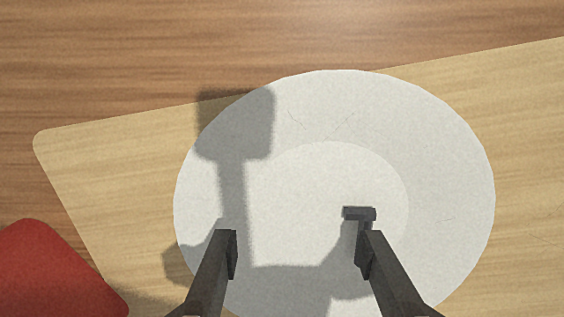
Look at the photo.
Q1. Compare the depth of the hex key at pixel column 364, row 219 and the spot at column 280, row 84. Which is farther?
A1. the hex key at pixel column 364, row 219

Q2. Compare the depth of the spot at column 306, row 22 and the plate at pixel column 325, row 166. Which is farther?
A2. the plate at pixel column 325, row 166

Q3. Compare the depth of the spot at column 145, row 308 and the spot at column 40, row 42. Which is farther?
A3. the spot at column 145, row 308

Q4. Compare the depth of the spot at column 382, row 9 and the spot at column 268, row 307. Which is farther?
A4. the spot at column 268, row 307

